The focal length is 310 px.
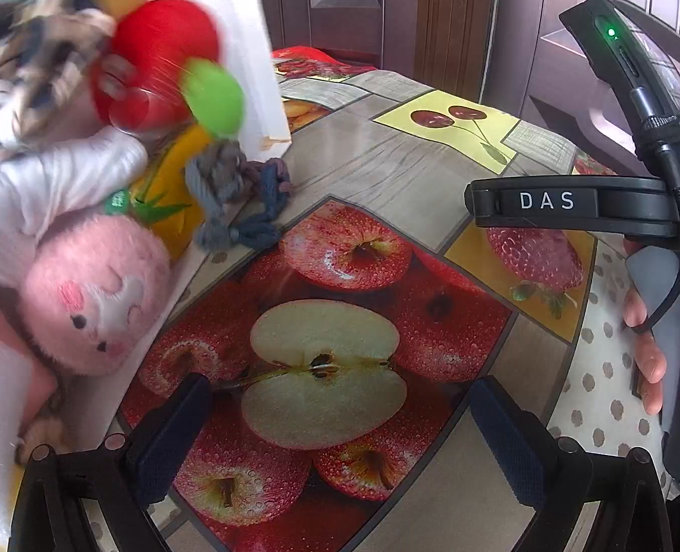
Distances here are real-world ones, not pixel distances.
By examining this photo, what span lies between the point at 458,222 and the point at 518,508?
0.14 meters

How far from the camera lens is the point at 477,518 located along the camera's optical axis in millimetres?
77

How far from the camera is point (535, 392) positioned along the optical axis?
0.343ft

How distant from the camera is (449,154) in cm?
20.7

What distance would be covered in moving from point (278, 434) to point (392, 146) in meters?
0.20

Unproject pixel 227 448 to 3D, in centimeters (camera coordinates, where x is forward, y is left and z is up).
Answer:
(9.5, 4.1, -6.2)

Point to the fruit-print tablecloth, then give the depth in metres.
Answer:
[394, 178], 0.187 metres

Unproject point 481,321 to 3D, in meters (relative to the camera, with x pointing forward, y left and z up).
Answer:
(0.126, -0.063, -0.019)

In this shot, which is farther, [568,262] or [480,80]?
[480,80]

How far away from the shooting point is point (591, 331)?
0.12m

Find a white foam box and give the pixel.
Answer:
(265, 82)

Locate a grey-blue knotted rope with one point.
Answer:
(240, 198)

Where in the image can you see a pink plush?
(94, 307)

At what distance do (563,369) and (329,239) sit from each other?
0.13 metres

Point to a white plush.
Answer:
(50, 192)

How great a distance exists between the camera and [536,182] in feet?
0.32

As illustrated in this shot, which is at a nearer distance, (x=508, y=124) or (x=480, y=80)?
(x=508, y=124)

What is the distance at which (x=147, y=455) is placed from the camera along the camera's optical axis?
0.184ft

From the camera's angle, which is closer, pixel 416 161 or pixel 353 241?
pixel 353 241

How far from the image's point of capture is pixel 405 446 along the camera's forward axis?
96mm

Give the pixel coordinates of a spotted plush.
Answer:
(29, 76)

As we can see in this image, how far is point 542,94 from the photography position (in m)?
0.38

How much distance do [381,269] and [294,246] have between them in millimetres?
45
